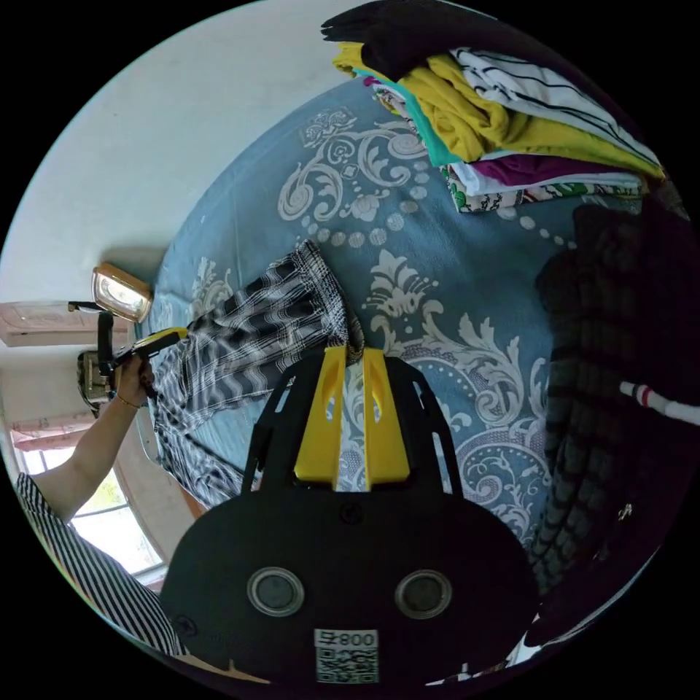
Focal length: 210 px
Q: How far do you reckon the point at 262,335 is from the spot at 413,253? No need to be exact.
A: About 18 centimetres.
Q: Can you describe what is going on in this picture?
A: A gripper is holding a patterned garment over a bed, while a person in a striped top holds another part of it with a second gripping tool. Other clothes lie on the bed, some of them folded in a pile. A bright window can be seen off to one side.
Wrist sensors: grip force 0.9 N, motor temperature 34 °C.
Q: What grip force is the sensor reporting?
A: 0.9 N
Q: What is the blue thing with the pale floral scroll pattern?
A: It is a cover spread over a bed.
Q: For this image, determine the depth of the point at 262,335. No need to be exact.
A: 23 centimetres or so.
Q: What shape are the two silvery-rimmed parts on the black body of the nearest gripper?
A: They are round.
Q: Which one is deeper in the image, the spot at 332,254 or the spot at 413,253?
A: The spot at 332,254 is deeper.
Q: At what distance from the camera does the spot at 299,211 appear? No need to be exact.
A: 22 centimetres, roughly.
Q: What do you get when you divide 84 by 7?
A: 84 divided by 7 is 12.
